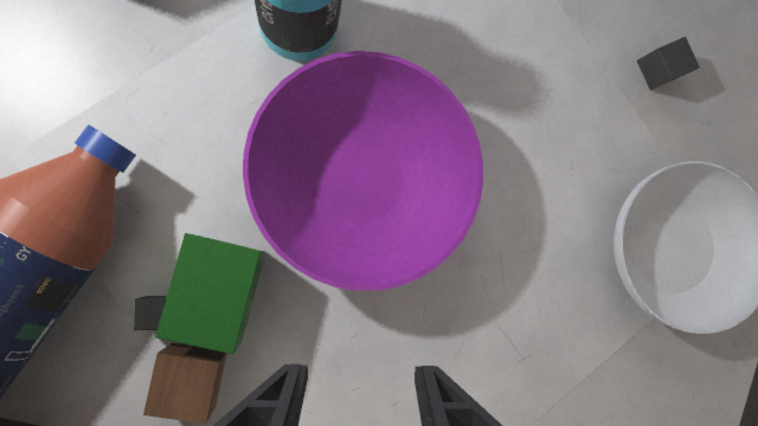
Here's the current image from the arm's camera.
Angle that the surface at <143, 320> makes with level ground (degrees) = 0
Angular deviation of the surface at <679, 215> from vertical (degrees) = 90
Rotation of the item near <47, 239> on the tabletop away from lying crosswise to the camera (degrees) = 57
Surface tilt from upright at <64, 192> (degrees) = 56
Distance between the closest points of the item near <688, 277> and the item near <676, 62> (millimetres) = 60
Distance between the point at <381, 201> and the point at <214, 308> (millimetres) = 128
